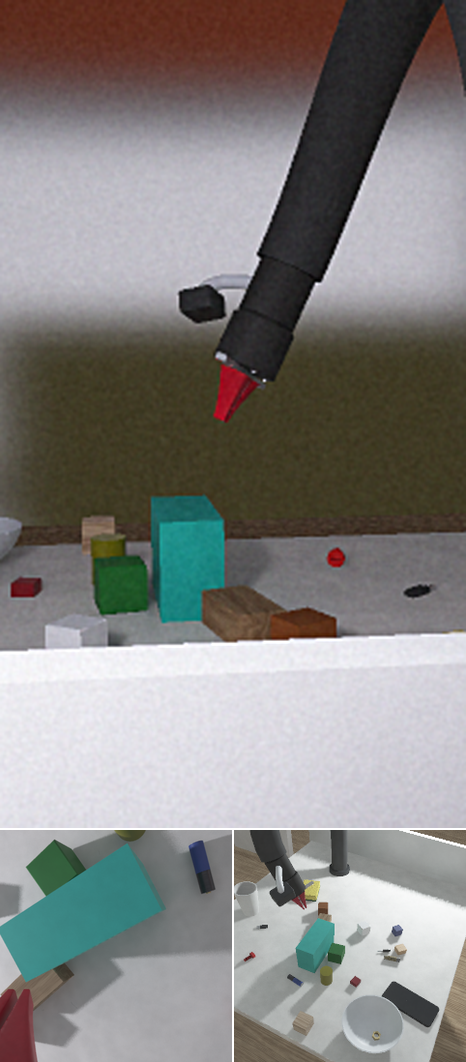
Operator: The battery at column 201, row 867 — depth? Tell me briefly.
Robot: 23.1 cm from the camera.
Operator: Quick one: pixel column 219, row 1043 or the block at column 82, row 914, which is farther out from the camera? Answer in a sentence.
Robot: Pixel column 219, row 1043 is deeper.
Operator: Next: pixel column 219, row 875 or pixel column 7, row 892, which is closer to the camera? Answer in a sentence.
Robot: I'd say pixel column 219, row 875.
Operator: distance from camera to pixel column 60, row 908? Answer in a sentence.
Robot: The depth is 19.5 cm.
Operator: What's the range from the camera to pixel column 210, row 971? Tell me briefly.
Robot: Around 25.8 cm.
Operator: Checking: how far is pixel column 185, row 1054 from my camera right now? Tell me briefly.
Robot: About 28.0 cm.
